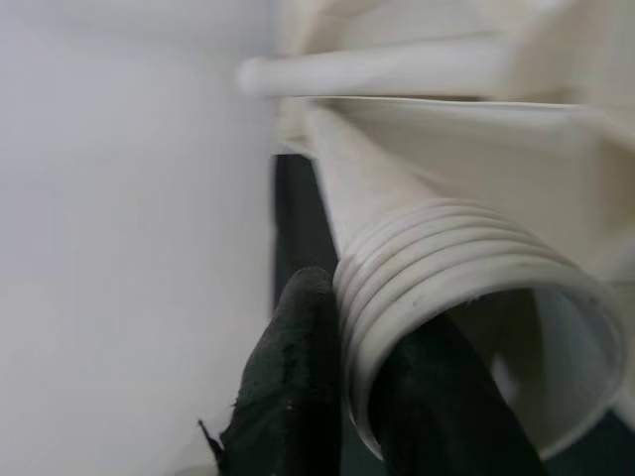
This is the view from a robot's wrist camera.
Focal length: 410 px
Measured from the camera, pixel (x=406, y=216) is 7 cm away.
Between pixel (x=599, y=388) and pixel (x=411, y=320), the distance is 4 cm.
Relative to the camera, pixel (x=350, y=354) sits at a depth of 7 cm.
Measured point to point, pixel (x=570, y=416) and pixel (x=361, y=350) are 4 cm apart.
